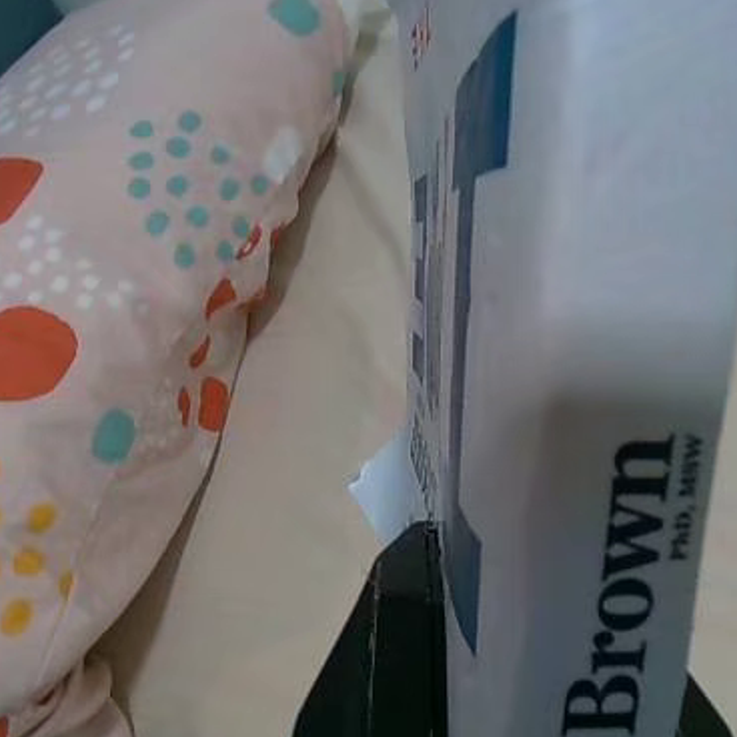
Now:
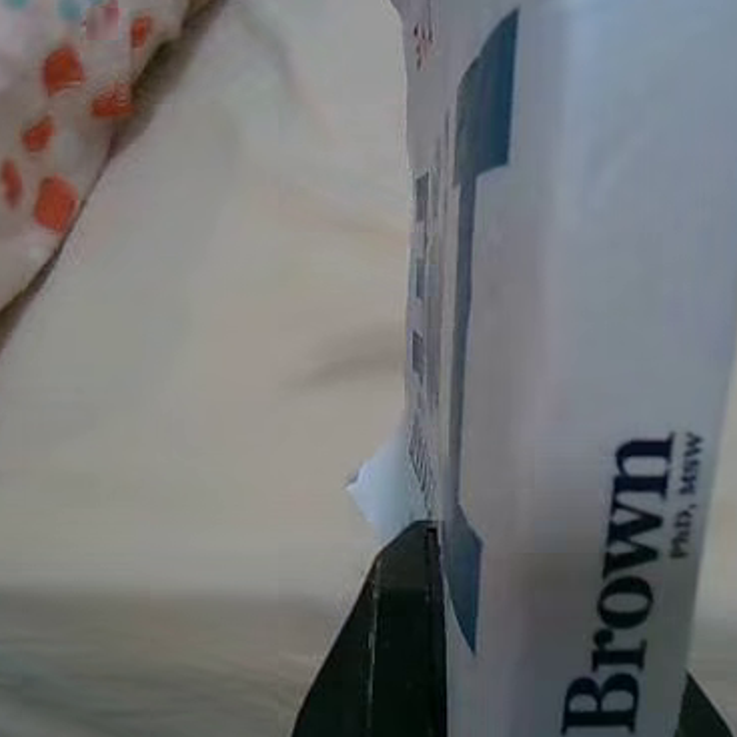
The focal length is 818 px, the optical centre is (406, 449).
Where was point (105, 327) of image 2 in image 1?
[277, 544]
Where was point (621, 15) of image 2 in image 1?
on the gripper
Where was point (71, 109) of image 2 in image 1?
[221, 317]
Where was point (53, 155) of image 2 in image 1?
[209, 360]
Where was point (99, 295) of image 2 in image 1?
[266, 507]
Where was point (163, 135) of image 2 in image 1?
[296, 328]
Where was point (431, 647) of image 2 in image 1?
on the gripper
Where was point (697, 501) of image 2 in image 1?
on the gripper
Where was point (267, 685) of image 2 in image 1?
out of view
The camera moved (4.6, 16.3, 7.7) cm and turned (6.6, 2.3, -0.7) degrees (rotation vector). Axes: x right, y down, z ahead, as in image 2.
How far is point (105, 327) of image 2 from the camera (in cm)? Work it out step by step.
Same point in image 1: (277, 544)
Lens distortion: small
With the camera's turn undone = (277, 544) rotated by (-6.6, -2.3, 0.7) degrees = (238, 640)
Parallax in y = 640 − 327 = 313 px
Pixels from centre = 640 − 449 = 191 px
Depth = (focal length × move down − pixels from centre × move ahead) ÷ parallax = (818 × 16.3 − 191 × 7.7) ÷ 313 = (13333.4 − 1470.7) ÷ 313 = 11862.7 ÷ 313 = 37.9 cm
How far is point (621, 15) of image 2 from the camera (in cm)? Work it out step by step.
Same point in image 1: it moves with the camera, so can't triangulate
Depth ≈ 4.7 cm
